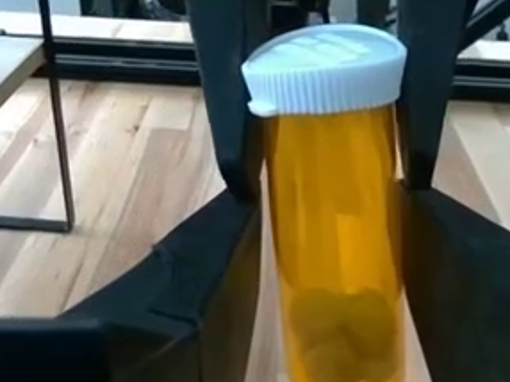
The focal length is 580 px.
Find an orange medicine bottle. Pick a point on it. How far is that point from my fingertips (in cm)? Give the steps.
Where the fingertips would meet: pixel (338, 207), depth ≈ 11.0 cm
Orange medicine bottle: pixel (332, 247), depth ≈ 9.3 cm
Forward = object depth - fingertip depth = 9.3 - 11.0 = -1.7 cm
Right of the fingertips ≈ -0.3 cm
Down from the fingertips ≈ 0.4 cm
Distance = sqrt(forward^2 + right^2 + down^2) = sqrt((-1.7)^2 + (-0.3)^2 + 0.4^2) = 1.8 cm
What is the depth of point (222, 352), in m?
0.07
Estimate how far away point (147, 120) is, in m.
0.56
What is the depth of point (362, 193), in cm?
9.3
